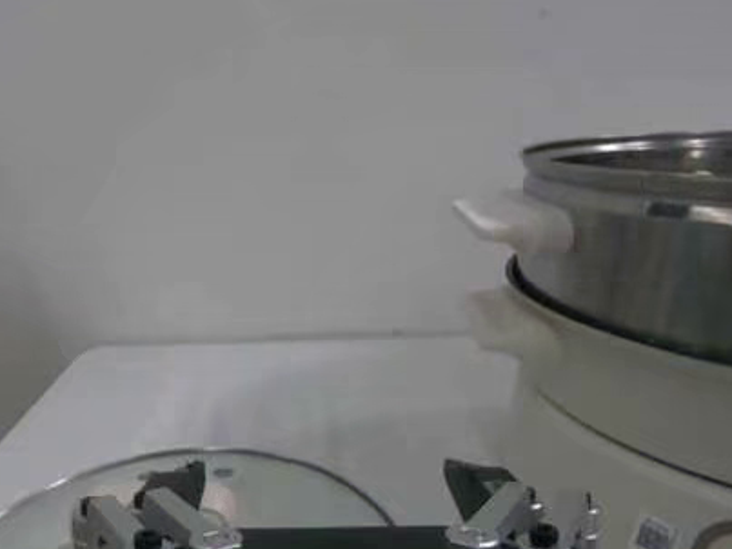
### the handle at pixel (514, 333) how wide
3 centimetres or so.

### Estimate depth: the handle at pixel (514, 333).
It's about 32 centimetres away.

